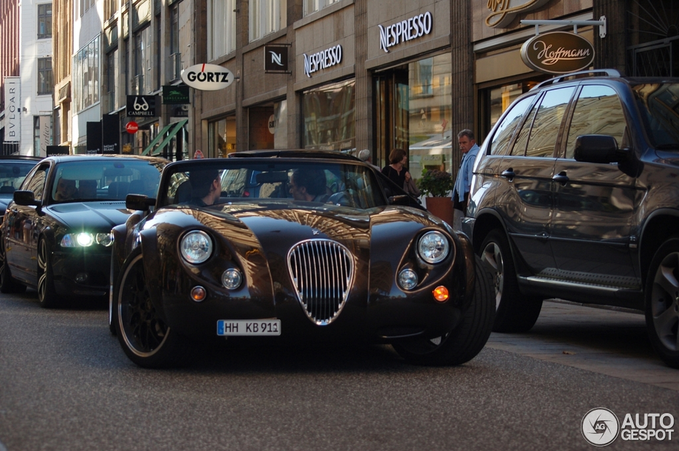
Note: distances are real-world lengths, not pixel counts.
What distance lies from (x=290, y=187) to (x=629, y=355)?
8.17 ft

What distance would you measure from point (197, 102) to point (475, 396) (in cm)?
3547

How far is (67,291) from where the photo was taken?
10508mm

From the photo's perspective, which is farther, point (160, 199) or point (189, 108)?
point (189, 108)

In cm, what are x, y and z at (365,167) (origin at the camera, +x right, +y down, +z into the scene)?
(18, -40, 772)

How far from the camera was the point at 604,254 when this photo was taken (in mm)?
7324

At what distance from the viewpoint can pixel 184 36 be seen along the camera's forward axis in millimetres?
41625

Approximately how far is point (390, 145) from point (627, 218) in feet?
55.4

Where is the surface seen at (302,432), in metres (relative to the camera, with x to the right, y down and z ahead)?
(-0.16, 0.87, 4.71)

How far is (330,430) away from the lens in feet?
15.6

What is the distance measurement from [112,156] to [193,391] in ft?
22.6

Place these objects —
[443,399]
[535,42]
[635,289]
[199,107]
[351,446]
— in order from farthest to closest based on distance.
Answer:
1. [199,107]
2. [535,42]
3. [635,289]
4. [443,399]
5. [351,446]

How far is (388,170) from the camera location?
16375 millimetres

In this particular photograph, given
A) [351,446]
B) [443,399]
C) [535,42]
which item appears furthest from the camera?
[535,42]

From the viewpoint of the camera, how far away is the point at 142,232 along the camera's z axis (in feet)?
21.4

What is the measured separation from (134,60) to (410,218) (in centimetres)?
4648

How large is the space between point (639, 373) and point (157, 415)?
294 cm

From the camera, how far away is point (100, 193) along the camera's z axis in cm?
1179

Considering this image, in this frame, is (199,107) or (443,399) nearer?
(443,399)

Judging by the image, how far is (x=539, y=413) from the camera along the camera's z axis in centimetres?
516

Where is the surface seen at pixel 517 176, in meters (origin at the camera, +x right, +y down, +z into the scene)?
(1.34, -0.37, 8.45)

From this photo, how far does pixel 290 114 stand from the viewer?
29.8 m

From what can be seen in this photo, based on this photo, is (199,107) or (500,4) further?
(199,107)
